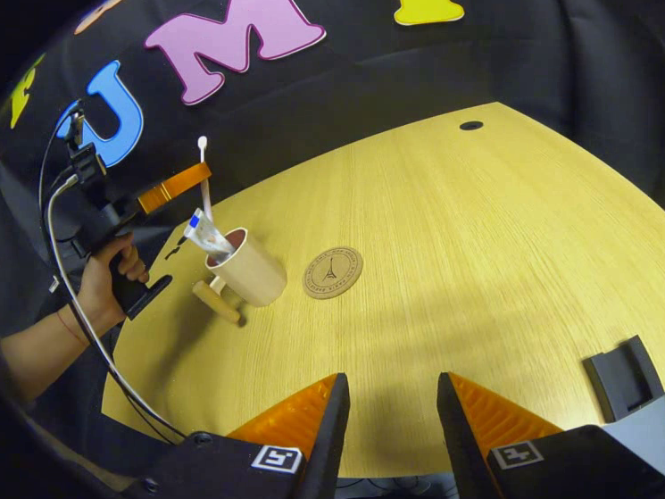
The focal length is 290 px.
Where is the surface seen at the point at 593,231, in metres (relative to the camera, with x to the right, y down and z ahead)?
(0.287, -0.025, 0.221)

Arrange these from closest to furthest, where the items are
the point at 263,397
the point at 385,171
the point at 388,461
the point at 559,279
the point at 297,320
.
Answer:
1. the point at 388,461
2. the point at 559,279
3. the point at 263,397
4. the point at 297,320
5. the point at 385,171

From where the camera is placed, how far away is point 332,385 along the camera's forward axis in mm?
135

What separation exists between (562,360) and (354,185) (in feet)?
1.528

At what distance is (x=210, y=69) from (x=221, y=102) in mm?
106

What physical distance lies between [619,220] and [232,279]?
1.601 ft

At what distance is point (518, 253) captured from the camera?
261 mm

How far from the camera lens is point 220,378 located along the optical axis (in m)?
0.334

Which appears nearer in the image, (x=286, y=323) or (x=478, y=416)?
(x=478, y=416)

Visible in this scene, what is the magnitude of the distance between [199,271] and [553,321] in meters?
0.633

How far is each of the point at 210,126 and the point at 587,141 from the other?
917 millimetres

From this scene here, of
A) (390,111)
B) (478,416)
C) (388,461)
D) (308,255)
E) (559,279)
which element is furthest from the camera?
(390,111)

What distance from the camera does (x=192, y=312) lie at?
484 mm

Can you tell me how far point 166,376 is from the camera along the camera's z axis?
0.392 meters

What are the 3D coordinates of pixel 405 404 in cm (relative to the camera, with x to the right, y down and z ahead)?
(5.8, 15.4, 21.0)

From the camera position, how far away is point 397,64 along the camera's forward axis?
1.680ft

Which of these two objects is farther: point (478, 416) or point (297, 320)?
point (297, 320)

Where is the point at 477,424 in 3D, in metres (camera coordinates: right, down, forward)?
(0.053, 0.078, 0.081)

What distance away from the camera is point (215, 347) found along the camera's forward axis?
38.3cm

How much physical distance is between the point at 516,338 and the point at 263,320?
12.15 inches

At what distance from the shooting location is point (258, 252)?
365mm

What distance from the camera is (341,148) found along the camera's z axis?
2.323 feet

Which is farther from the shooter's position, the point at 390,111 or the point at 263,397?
the point at 390,111
